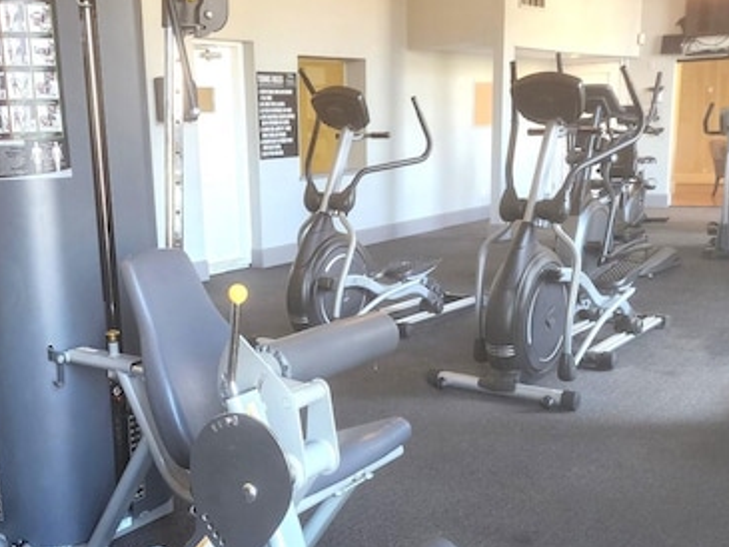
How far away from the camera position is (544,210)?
12.9 ft

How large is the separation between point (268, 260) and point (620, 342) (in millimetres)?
3761

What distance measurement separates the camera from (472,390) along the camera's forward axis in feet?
13.3

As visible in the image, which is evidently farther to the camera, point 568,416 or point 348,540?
point 568,416

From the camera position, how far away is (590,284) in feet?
14.8

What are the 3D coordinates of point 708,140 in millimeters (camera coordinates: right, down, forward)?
(5330, -2042, 13817)

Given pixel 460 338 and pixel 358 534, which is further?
pixel 460 338

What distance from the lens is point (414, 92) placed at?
30.5 feet

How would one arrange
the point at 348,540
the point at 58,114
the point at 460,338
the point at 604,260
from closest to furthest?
the point at 58,114 → the point at 348,540 → the point at 460,338 → the point at 604,260

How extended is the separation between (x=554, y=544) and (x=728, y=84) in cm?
1319

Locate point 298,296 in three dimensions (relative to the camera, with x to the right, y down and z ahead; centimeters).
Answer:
(-38, 13, 483)

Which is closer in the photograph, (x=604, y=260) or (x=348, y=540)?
(x=348, y=540)

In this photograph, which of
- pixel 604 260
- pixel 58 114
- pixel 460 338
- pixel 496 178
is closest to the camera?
pixel 58 114

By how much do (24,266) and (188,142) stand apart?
4707 millimetres

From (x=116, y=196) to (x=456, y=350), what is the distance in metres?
2.86

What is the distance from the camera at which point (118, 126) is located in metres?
2.38

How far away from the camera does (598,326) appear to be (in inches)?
183

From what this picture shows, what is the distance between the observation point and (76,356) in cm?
223

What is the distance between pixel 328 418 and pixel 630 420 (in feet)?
7.98

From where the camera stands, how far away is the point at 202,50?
6.99 m

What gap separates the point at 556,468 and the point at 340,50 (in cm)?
587

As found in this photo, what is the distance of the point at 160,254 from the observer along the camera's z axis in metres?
1.95

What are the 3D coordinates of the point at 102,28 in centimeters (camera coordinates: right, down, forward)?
(-72, -67, 232)
